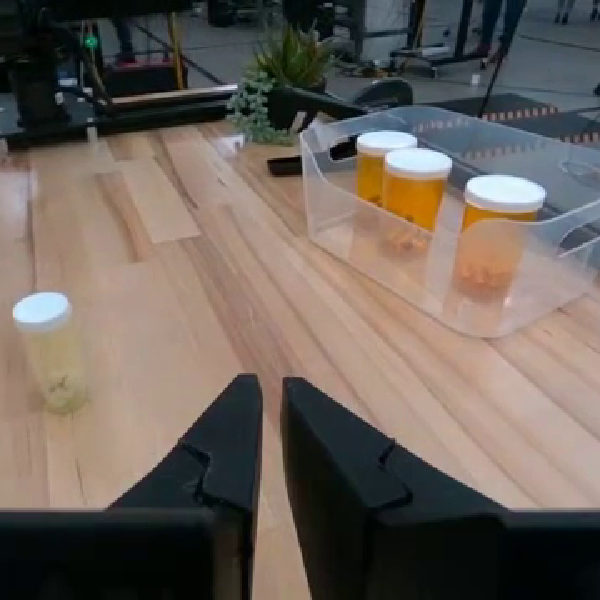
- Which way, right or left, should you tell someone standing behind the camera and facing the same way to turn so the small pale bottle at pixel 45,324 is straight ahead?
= left
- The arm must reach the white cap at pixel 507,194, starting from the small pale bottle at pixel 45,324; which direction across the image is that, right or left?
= right
